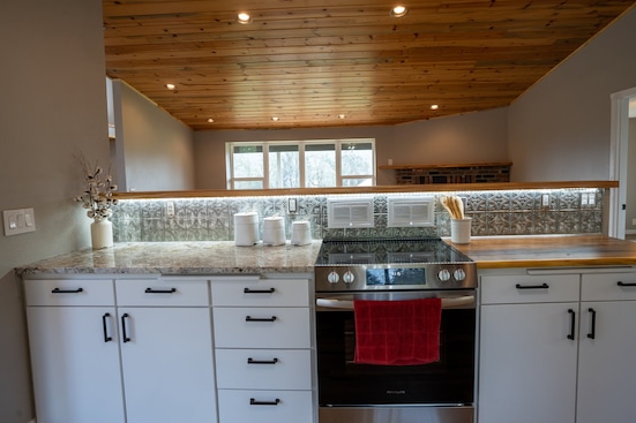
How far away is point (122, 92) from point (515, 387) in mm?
5390

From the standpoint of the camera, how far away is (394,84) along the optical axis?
4.61m

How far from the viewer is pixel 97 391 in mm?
1711

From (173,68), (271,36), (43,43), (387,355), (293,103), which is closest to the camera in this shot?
(387,355)

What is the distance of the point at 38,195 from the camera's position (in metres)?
1.78

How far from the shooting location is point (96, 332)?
1.67 m

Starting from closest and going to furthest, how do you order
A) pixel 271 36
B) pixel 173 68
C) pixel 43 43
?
pixel 43 43 < pixel 271 36 < pixel 173 68

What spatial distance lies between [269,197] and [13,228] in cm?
127

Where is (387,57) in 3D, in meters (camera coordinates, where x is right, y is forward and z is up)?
(0.84, 3.85, 1.86)

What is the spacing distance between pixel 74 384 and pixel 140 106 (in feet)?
14.6

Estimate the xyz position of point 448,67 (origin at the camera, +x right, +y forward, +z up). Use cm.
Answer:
(169, 410, 186)

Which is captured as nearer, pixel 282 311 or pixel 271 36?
pixel 282 311

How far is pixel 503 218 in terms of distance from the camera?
2.08 m

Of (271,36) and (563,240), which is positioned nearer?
(563,240)

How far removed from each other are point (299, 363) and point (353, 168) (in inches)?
227

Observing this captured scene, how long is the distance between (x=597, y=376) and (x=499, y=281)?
0.67 metres

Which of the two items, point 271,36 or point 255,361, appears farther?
point 271,36

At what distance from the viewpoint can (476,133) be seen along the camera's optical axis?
602 centimetres

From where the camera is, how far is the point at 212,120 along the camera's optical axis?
6290 millimetres

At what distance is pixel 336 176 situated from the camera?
707 cm

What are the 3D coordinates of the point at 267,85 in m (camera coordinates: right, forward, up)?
(-0.70, 4.59, 1.78)

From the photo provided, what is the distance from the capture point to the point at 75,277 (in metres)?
1.64

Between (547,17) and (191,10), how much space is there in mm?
3499
